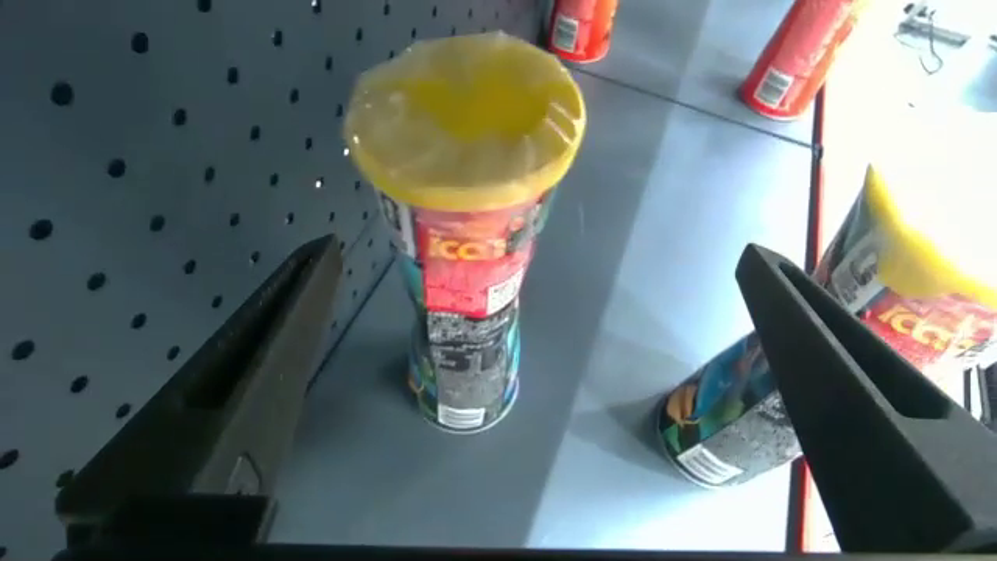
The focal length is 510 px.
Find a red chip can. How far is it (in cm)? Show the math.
Location: (784, 83)
Endpoints: (775, 33), (829, 67)
Span in pixels = √((829 - 775)² + (67 - 33)²) = 64 px
True span ≈ 5.7 cm
Distance = focal length · true span / span in pixels = 510 · 5.7 / 64 = 45.4 cm
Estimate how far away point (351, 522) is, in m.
0.267
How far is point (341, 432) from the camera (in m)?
0.291
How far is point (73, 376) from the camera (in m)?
0.148
